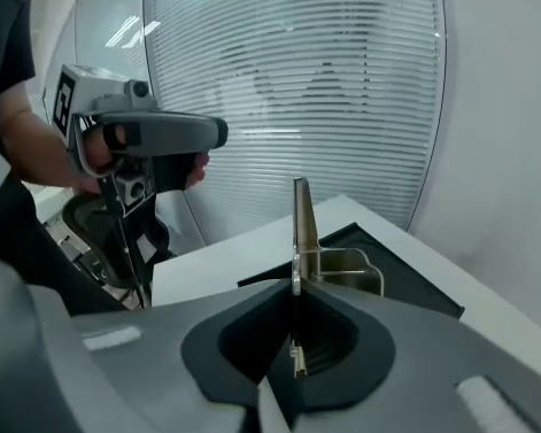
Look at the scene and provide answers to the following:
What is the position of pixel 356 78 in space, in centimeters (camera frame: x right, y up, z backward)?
(24.1, 39.2, -36.2)

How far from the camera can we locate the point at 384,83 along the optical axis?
1.107 feet

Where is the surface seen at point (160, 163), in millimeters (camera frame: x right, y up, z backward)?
(-110, 49, -154)

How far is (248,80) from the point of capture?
48.0cm

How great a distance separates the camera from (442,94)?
26.6 centimetres

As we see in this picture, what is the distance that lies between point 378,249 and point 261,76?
0.597 m

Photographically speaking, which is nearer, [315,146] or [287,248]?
[287,248]

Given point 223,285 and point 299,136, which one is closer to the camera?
point 223,285

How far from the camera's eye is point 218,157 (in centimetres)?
72.7

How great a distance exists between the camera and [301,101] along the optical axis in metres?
0.467

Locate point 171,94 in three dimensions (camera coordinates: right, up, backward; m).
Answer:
(-0.454, 0.515, -0.606)

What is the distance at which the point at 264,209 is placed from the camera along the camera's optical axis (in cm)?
81.1

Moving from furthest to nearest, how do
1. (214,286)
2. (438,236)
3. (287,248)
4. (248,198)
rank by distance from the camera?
1. (248,198)
2. (438,236)
3. (287,248)
4. (214,286)

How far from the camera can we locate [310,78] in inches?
16.21

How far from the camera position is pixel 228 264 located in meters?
0.401

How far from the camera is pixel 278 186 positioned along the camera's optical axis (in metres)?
0.703

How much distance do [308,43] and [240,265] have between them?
63.5 centimetres

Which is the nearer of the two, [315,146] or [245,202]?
[315,146]

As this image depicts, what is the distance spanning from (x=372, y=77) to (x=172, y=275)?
742 mm

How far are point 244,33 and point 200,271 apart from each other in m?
0.712

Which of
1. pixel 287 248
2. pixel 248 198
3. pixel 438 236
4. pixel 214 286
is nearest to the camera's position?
pixel 214 286

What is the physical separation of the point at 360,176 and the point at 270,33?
1.849 ft

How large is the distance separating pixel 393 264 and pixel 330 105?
0.469 metres
